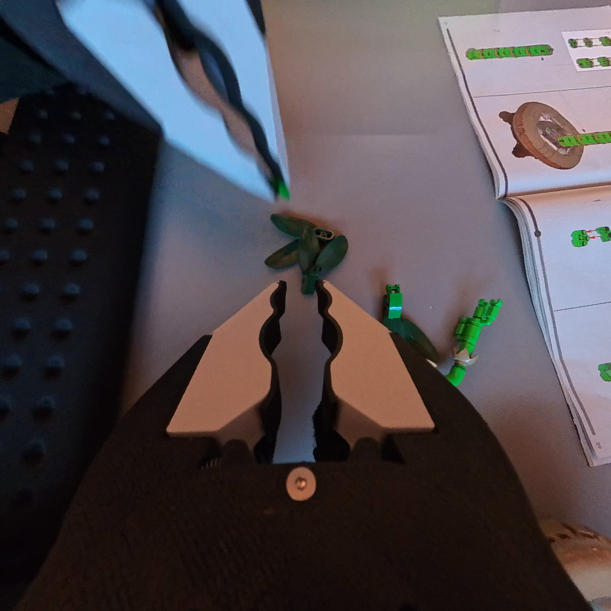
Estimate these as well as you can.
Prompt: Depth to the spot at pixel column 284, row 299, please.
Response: 132 millimeters

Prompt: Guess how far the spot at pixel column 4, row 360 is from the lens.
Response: 145 millimeters

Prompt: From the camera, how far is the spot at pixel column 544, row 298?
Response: 180 millimeters

